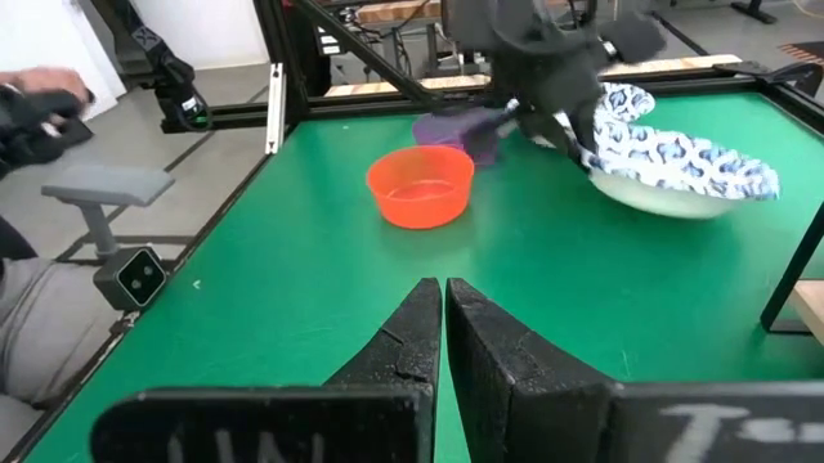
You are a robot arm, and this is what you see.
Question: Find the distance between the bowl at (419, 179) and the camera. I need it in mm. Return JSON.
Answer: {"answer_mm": 546}

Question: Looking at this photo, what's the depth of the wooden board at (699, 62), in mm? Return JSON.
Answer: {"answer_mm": 748}

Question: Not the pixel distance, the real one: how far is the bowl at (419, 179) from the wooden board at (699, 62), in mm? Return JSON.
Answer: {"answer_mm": 598}

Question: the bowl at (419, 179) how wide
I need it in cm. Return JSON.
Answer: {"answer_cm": 12.0}

